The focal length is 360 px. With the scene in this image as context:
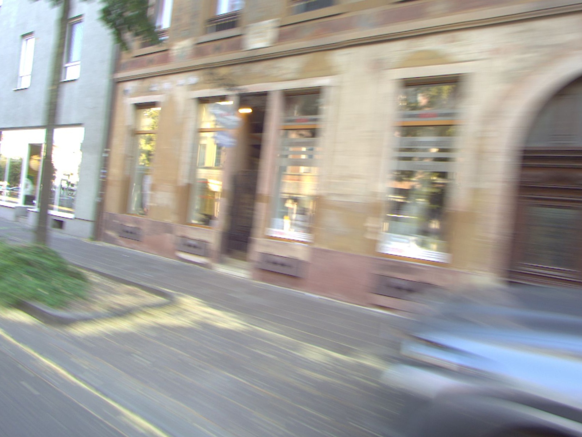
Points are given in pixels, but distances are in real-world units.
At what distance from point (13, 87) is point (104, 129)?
632cm

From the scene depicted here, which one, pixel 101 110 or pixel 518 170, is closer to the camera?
pixel 518 170

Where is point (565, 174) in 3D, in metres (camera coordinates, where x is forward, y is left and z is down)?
(4.81, -3.79, -0.59)

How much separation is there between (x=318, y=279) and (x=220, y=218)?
274cm

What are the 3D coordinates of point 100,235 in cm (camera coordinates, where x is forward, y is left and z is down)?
(1053, 543, 49)

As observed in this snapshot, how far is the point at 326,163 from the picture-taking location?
669 centimetres

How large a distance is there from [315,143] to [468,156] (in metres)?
2.88

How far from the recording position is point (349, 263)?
247 inches

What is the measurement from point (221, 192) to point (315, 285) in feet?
9.94

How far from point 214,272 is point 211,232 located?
0.86m

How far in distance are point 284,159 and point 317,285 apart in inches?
104

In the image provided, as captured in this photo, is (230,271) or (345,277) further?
(230,271)

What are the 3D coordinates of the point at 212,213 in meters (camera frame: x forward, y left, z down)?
(8.61, 1.86, -0.11)

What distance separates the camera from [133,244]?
9.68 metres

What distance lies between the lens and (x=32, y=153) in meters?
16.8

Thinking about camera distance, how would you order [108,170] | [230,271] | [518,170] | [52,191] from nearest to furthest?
[518,170] < [52,191] < [230,271] < [108,170]

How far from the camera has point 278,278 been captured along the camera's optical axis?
7044 mm

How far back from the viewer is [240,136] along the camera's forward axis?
834 cm

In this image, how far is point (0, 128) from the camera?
1435 centimetres

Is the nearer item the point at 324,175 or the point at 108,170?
the point at 324,175

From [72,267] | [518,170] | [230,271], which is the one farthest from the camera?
[230,271]

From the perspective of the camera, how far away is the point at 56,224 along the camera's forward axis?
11900mm

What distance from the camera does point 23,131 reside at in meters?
13.8
